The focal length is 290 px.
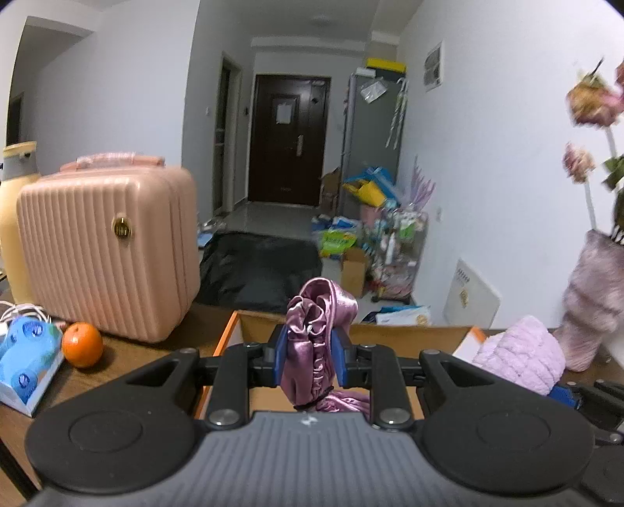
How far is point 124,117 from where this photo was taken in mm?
2116

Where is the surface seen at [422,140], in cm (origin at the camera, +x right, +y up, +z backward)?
(86.0, 92.2, -199.4)

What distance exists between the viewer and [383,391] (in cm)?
7.2

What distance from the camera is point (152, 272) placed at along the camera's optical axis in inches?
12.39

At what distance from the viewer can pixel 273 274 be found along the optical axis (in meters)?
1.163

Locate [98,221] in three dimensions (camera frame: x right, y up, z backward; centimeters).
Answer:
(-25.7, 4.7, -28.3)

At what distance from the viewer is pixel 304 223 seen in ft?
12.524

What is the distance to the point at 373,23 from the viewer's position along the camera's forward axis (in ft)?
8.133

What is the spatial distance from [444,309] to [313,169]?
11.684 ft

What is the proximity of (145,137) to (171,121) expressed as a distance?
31.6cm

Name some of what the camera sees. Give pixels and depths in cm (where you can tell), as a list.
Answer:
- open cardboard box (390, 334): 36.4 cm
- mauve satin scrunchie-like cloth (318, 332): 15.3 cm
- pink ribbed case (109, 246): 29.6 cm
- blue tissue pack (25, 361)

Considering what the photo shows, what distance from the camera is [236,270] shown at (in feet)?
3.895

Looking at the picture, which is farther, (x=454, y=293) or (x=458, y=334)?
(x=454, y=293)

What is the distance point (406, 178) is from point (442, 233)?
976mm

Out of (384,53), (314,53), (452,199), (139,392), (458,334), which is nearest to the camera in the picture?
(139,392)

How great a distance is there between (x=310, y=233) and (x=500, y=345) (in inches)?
130.60

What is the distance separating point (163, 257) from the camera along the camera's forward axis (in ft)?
1.068

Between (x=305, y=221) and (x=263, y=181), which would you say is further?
(x=263, y=181)
